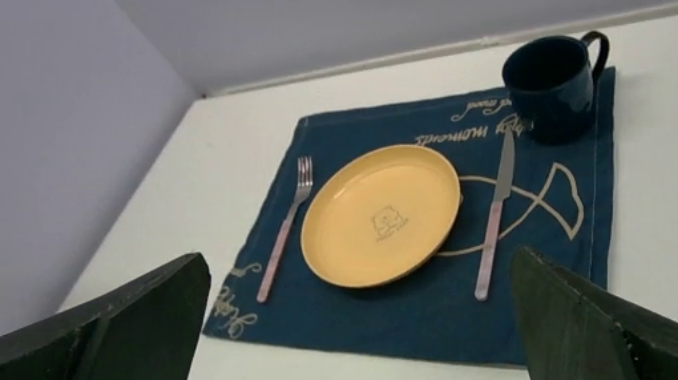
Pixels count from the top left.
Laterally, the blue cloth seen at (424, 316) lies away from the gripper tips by 0.05 m to the right.
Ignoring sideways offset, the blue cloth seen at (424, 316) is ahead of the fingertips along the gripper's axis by 0.16 m.
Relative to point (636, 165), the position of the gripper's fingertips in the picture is lower.
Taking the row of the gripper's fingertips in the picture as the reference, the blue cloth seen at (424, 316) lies below it.
